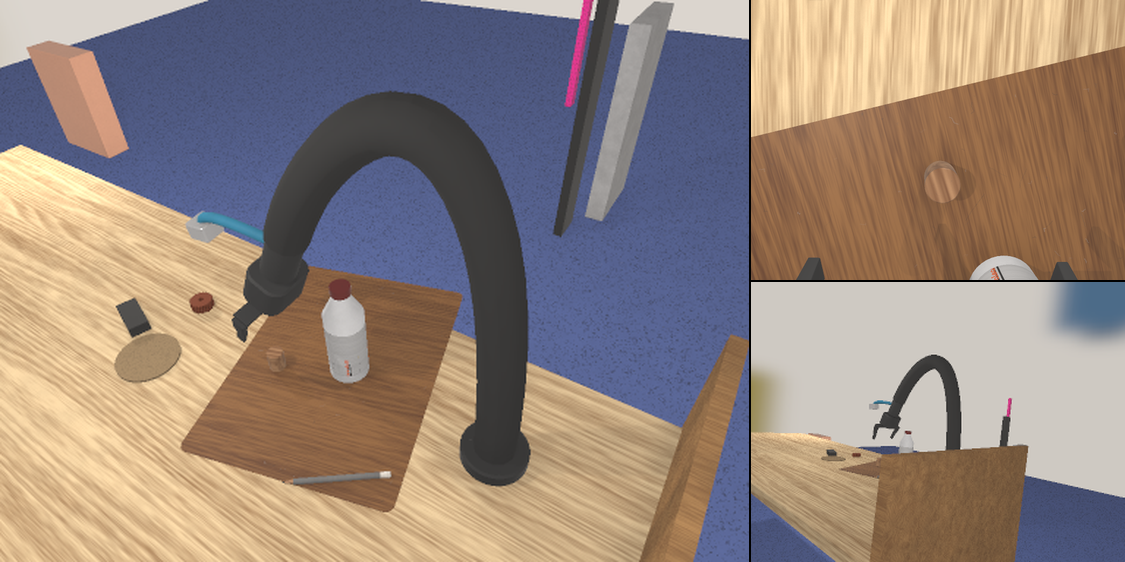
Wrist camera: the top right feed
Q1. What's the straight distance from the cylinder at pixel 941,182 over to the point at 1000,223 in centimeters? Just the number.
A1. 7.6

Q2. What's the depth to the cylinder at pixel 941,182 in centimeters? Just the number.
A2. 21.4

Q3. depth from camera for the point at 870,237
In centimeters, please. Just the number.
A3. 24.9

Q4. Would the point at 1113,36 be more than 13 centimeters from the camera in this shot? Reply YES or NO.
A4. YES

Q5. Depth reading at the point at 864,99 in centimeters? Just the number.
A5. 23.8

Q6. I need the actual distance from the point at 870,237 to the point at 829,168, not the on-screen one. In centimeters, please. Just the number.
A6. 6.6

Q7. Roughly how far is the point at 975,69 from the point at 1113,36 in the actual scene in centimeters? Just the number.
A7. 11.6

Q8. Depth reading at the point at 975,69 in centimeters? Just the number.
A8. 24.1

